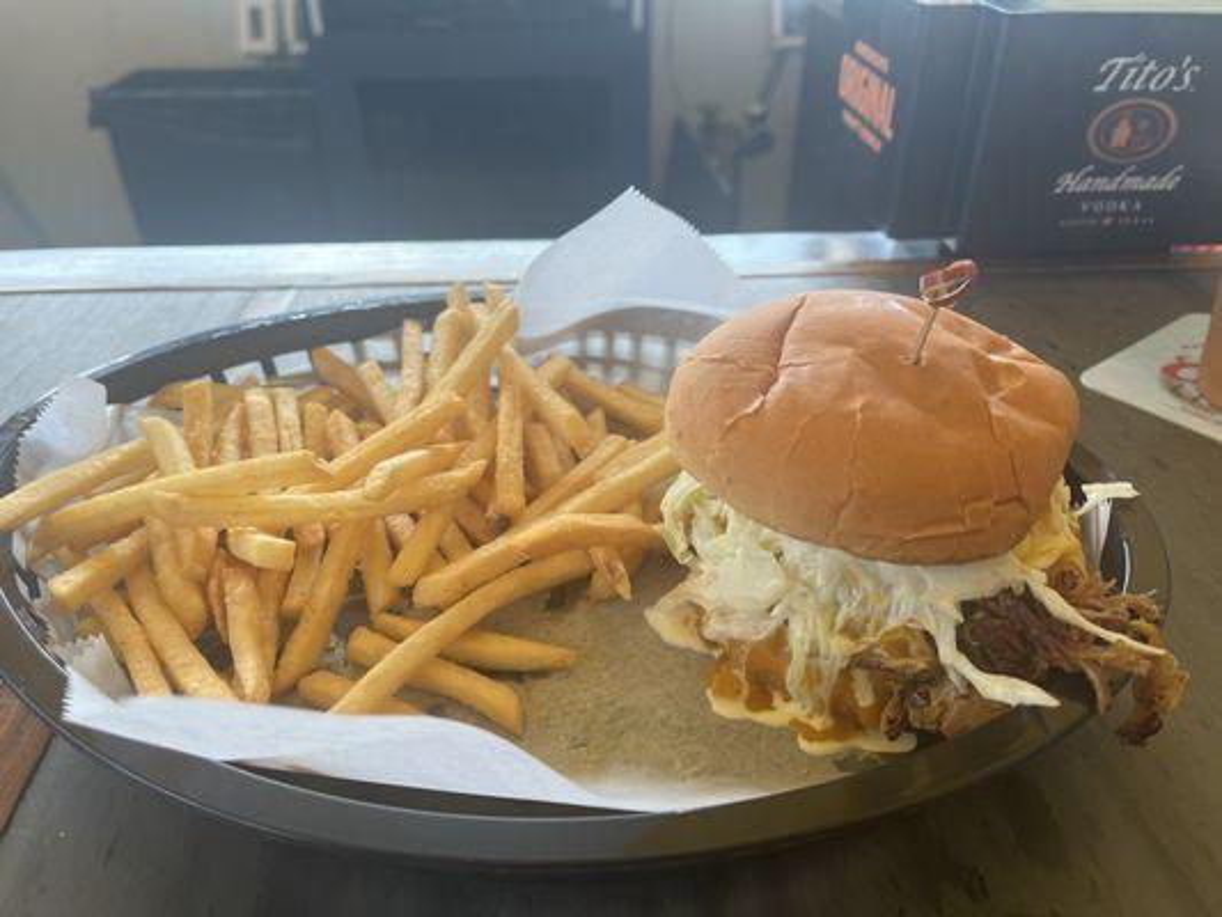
The z-distance from the camera to the french fry at x=312, y=503 is 39 centimeters.
Between the white parchment paper and the pulled pork sandwich, the one closer to the camera is the pulled pork sandwich.
The top bun at x=874, y=427 sits 35 centimeters from the camera.
Checking the spot at pixel x=1186, y=413 against the spot at pixel x=1216, y=727, the farther from the camera turns out to be the spot at pixel x=1186, y=413.
The direct distance between the shredded pulled pork at x=996, y=652 and the pulled pork sandwich at x=886, y=530 works out to 4 centimeters.
The spot at pixel x=1213, y=574 and the top bun at x=874, y=427 sit about 16 centimeters from each other.
From the viewpoint of this photo, the spot at pixel x=1213, y=574 is 45 centimeters away.
From the lens, the shredded pulled pork at x=996, y=652 is about 36 centimeters away.
